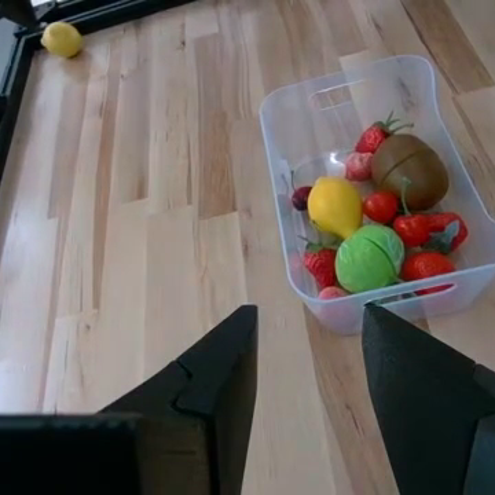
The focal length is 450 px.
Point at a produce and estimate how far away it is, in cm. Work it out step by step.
Pixel: (371, 249)
Edges: (337, 259), (402, 259)
Size in pixels = 402 − 337 = 65 px
Real size ≈ 4.4 cm
Depth = focal length × real size / size in pixels = 450 × 4.4 / 65 = 30.5 cm
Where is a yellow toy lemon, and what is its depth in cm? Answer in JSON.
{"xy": [62, 39], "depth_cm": 57.7}
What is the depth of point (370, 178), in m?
0.372
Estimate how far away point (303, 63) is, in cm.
48.9
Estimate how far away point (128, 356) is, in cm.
36.0
